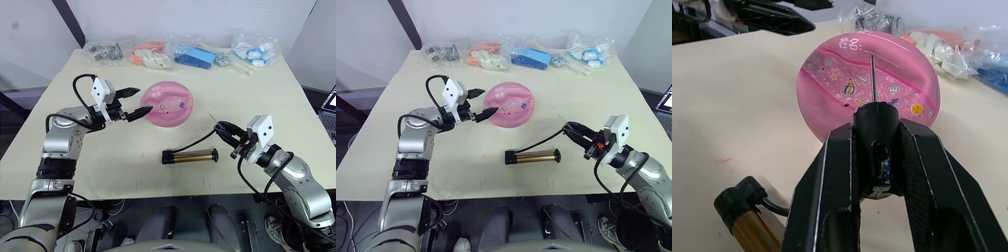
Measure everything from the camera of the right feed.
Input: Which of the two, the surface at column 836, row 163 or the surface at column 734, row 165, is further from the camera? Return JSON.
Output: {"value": "surface at column 734, row 165"}
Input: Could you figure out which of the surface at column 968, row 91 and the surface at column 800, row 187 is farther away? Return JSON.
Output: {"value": "surface at column 968, row 91"}
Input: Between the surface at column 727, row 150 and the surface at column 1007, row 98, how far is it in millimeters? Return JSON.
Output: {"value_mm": 504}
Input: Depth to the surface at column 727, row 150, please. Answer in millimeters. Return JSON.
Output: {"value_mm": 347}
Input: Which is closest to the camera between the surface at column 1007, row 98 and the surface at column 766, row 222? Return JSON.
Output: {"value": "surface at column 766, row 222"}
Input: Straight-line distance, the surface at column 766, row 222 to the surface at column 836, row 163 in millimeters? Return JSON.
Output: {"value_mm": 219}
